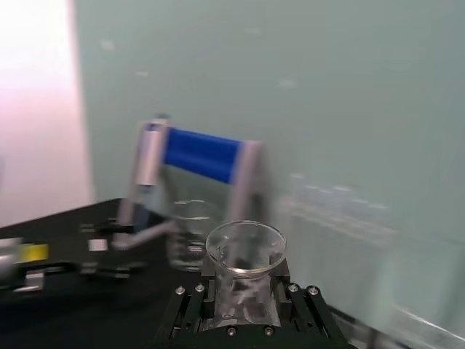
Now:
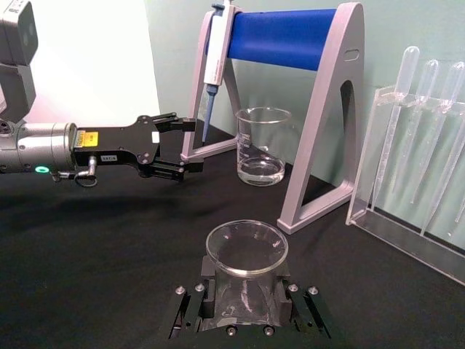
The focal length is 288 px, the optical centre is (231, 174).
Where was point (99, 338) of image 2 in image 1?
out of view
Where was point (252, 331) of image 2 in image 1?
on the gripper
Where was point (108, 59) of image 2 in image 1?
[39, 141]
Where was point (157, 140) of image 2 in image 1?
[102, 248]
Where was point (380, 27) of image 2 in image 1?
[278, 149]
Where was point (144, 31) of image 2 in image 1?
[79, 115]
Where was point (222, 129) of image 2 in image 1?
[156, 210]
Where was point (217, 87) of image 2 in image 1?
[153, 186]
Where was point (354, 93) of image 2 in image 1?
[263, 200]
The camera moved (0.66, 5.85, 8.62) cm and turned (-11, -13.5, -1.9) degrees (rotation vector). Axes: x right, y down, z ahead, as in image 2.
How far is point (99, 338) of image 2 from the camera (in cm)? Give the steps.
In image 1: out of view, so can't triangulate
Estimated depth ≈ 26.0 cm
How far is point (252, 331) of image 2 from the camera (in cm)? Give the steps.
In image 1: it moves with the camera, so can't triangulate
Estimated depth ≈ 10.0 cm
